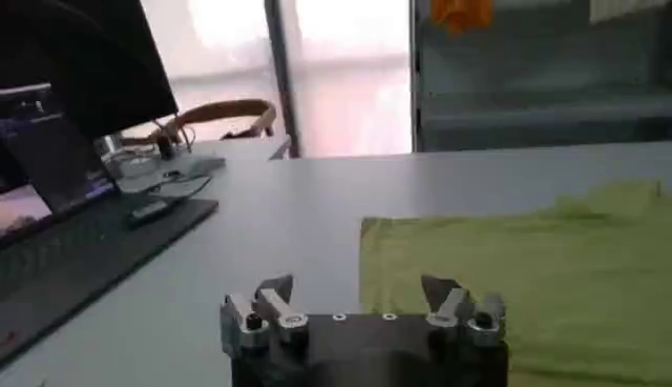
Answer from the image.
Which of the tabletop near x=315, y=201 and the T-shirt near x=524, y=268 is at the greater distance from the camera?
Answer:
The tabletop.
Estimate the distance from the camera to pixel x=193, y=167. Answer in centimetres.
Answer:
Roughly 77.2cm.
Say which is nearer to the lens: pixel x=257, y=107 or pixel x=529, y=114.
Answer:
Pixel x=529, y=114.
